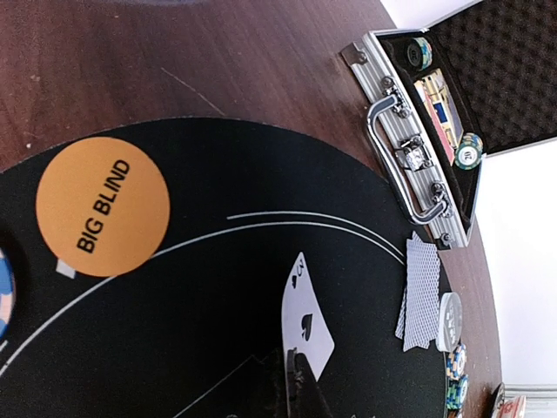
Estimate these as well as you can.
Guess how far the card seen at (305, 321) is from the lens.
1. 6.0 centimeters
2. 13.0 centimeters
2.
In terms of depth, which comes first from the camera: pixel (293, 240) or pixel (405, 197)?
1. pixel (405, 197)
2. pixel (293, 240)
2.
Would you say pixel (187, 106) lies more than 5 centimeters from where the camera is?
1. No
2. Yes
2.
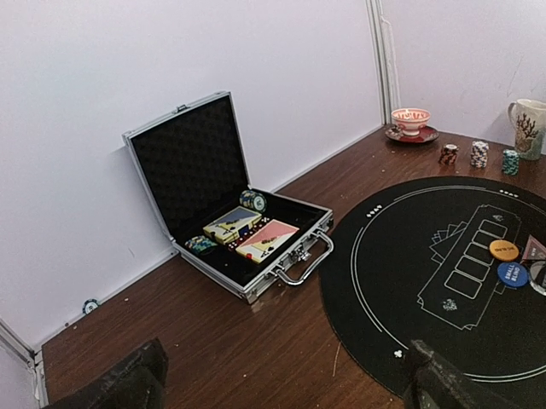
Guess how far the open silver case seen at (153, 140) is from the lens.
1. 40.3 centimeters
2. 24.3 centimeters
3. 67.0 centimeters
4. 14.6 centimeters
1.
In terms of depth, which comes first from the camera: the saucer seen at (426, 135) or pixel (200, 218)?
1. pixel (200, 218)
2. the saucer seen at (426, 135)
1.
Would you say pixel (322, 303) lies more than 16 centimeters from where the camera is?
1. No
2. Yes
2.
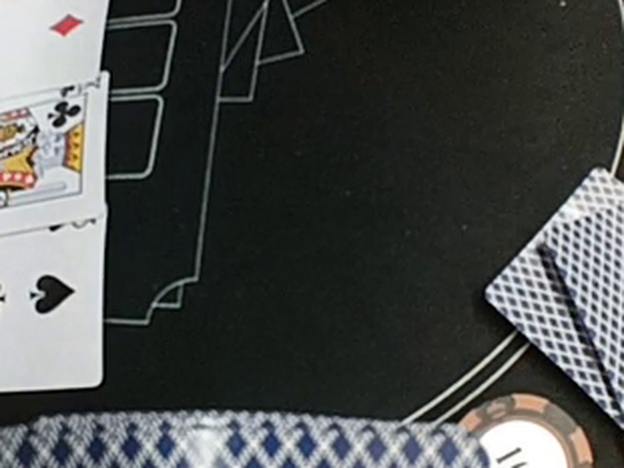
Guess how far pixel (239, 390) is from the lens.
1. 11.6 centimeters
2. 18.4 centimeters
2.
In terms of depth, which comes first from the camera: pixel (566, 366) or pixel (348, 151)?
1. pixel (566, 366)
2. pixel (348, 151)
1.
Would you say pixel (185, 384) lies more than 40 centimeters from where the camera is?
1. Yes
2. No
2.
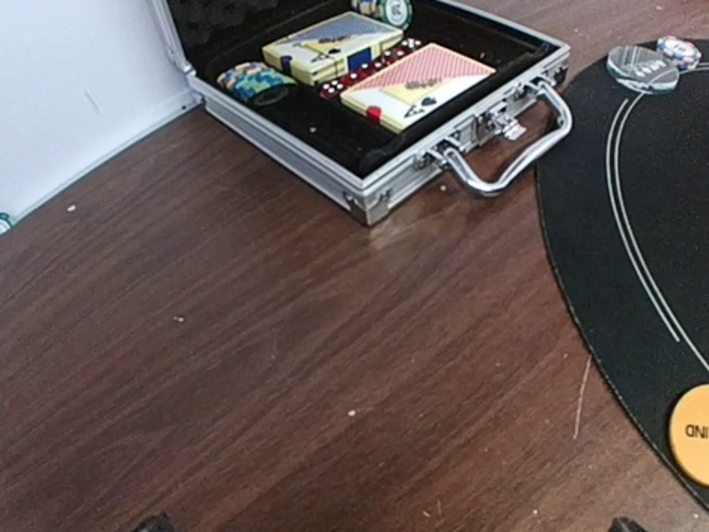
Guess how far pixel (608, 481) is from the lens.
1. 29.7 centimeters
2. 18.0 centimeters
2.
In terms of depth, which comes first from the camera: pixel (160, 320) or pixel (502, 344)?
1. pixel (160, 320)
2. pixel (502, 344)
2.
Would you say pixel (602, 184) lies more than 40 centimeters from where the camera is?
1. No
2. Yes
1.
